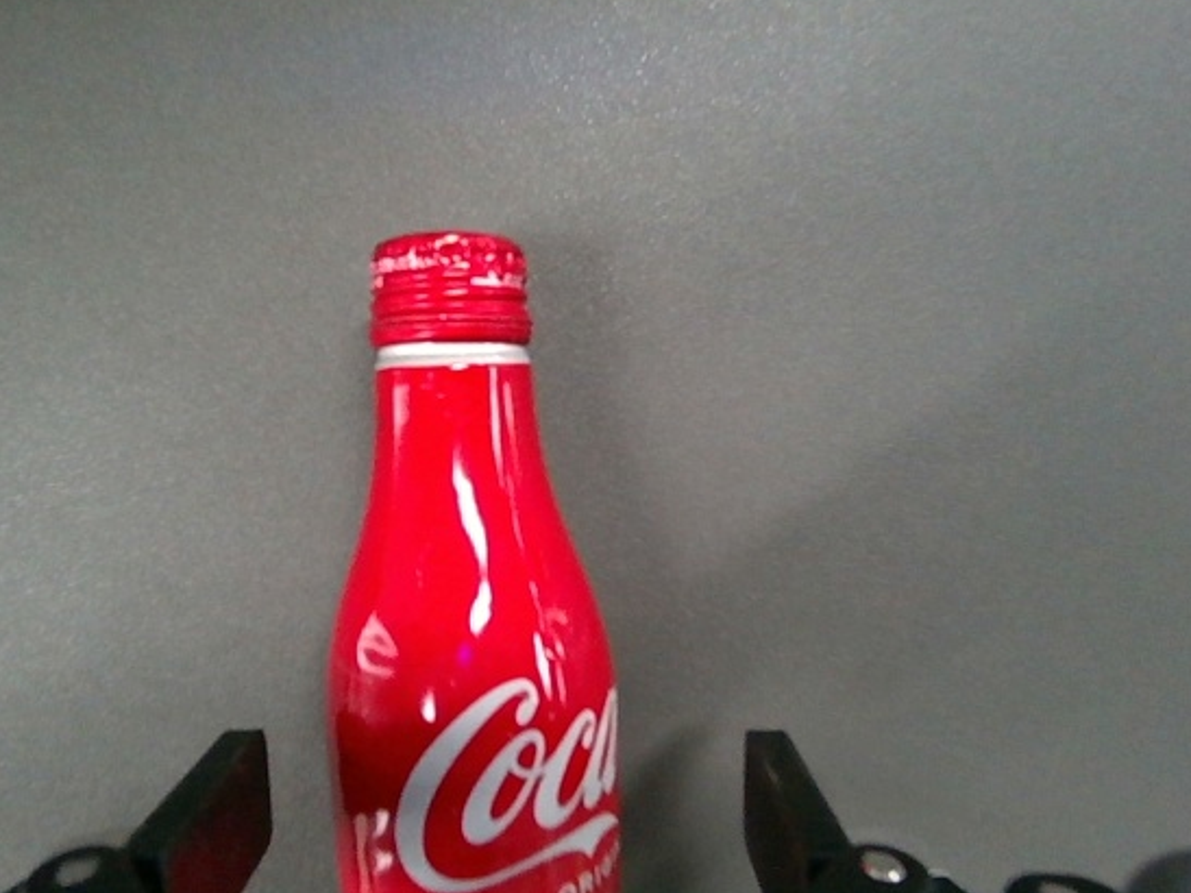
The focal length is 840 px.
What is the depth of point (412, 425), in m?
0.14
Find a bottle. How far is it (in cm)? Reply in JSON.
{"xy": [471, 593], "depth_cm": 13.2}
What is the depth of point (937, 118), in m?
0.18
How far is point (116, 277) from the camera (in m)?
0.17
